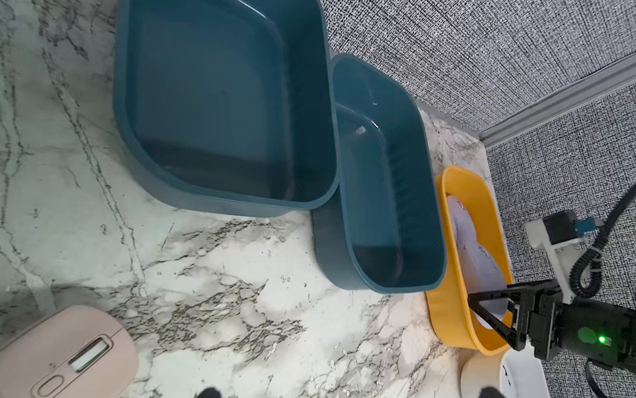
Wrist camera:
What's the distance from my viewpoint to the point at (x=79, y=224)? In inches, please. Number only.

8.2

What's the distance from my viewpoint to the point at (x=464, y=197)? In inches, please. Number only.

18.6

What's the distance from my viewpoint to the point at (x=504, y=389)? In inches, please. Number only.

16.1

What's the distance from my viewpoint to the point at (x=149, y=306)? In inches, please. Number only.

8.5

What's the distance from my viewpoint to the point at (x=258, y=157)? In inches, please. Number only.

11.8

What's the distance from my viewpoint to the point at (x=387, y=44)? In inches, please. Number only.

18.6

